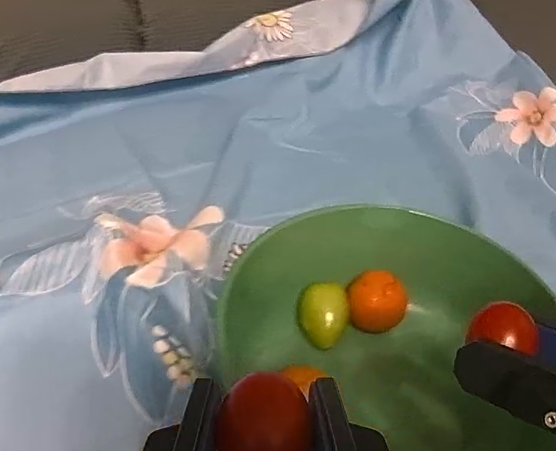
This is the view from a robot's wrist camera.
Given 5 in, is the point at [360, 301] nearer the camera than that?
No.
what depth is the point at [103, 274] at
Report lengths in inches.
11.7 in.
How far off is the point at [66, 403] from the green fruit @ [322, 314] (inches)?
6.7 in.
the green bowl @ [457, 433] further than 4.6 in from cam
Yes.
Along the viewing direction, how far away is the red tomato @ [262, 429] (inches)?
3.8 in.
